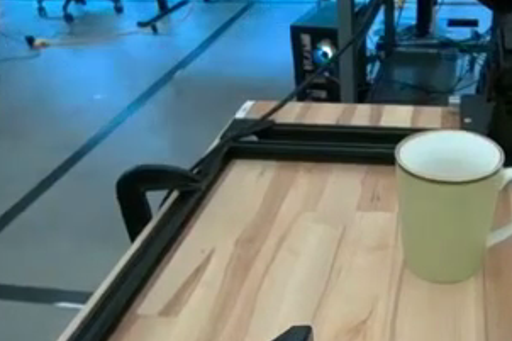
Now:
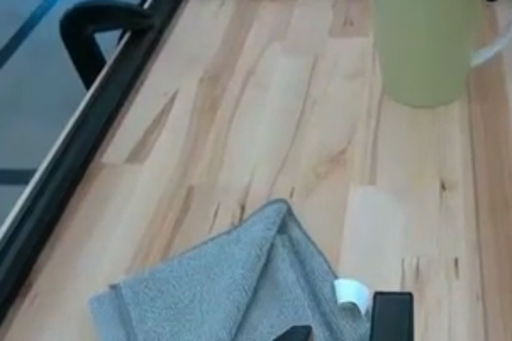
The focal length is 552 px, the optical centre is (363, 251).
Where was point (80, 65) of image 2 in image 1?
[128, 218]
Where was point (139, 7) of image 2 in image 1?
[189, 172]
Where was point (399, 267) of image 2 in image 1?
out of view
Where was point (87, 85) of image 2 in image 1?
[132, 237]
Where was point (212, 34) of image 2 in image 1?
[251, 199]
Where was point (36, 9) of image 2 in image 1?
[86, 143]
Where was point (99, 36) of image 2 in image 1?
[149, 194]
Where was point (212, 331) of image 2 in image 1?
out of view
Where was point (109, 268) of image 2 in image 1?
out of view
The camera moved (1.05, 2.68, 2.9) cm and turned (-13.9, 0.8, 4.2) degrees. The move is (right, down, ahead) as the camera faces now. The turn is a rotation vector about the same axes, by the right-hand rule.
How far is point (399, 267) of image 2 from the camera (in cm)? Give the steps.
Match in image 1: out of view, so can't triangulate
Depth by eye ≈ 38.2 cm
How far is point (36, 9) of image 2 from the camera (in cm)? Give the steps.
Match in image 1: (86, 143)
Lens distortion: small
Without the rotation = (86, 143) rotated by (13.9, -0.8, -4.2) degrees = (41, 16)
Parallax in y = 16 − 9 = 7 px, too small to triangulate
Depth by eye ≈ 240.8 cm
